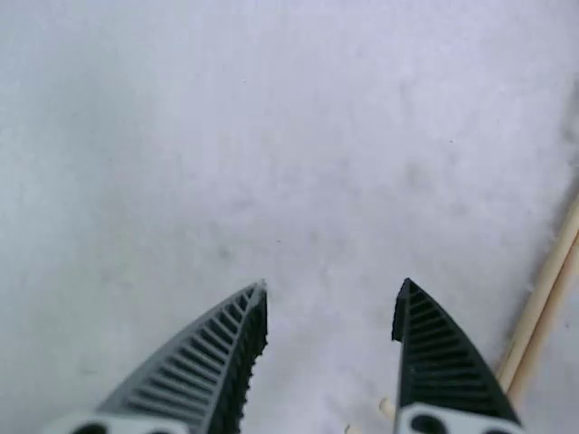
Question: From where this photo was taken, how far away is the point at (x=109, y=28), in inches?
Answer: 6.6 inches

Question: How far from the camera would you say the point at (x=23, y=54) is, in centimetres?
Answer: 17.1 centimetres

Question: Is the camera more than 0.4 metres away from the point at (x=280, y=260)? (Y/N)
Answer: N

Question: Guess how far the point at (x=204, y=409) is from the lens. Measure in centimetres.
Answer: 8.4 centimetres

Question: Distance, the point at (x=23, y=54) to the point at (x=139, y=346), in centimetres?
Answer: 12.9 centimetres

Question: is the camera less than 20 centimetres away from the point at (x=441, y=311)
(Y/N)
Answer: Y

